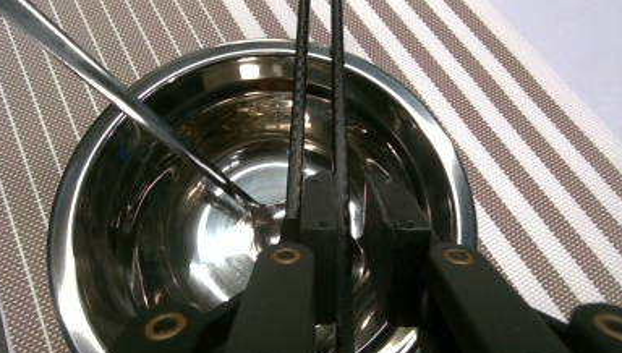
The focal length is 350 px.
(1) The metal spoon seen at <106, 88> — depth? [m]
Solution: 0.122
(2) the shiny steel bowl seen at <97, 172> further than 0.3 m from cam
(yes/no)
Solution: No
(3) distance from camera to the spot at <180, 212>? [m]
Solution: 0.154
